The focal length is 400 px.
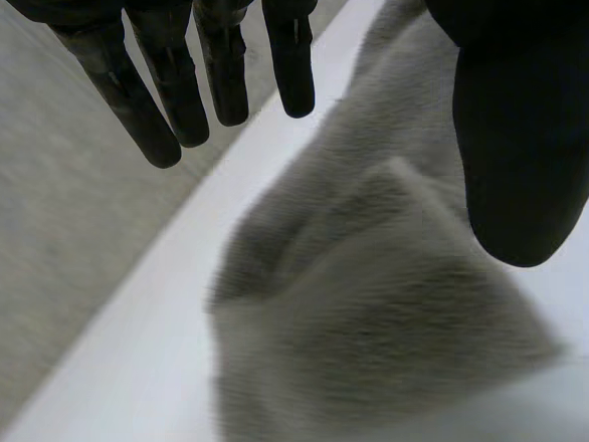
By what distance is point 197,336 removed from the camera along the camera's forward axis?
32.1 centimetres

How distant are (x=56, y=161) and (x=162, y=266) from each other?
7.70 inches

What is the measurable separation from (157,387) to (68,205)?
32.1cm

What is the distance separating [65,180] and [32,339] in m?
0.211

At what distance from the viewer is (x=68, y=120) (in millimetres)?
509

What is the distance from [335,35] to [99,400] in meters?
0.601

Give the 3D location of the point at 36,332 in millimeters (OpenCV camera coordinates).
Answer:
(-336, 145, 507)

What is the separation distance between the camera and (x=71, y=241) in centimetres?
52.5

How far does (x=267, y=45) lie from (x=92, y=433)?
23.30 inches

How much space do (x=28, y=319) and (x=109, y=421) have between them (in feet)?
0.841

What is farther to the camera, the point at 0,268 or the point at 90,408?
the point at 0,268

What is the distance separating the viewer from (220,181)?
21.71 inches

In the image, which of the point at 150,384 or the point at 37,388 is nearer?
the point at 150,384

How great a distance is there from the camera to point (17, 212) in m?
0.488

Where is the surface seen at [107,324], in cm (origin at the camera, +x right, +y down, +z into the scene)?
(-23.7, 13.2, 49.4)

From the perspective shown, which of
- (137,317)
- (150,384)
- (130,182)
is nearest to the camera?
(150,384)

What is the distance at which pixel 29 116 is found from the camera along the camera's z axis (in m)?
0.484

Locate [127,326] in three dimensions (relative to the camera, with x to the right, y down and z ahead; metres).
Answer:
(-0.188, 0.119, 0.440)

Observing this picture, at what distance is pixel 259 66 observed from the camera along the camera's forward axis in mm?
657

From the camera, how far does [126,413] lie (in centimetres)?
31.8

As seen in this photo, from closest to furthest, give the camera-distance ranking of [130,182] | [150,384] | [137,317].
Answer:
[150,384] → [137,317] → [130,182]

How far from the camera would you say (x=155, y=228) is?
23.02 inches

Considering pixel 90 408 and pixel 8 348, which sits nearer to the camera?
pixel 90 408
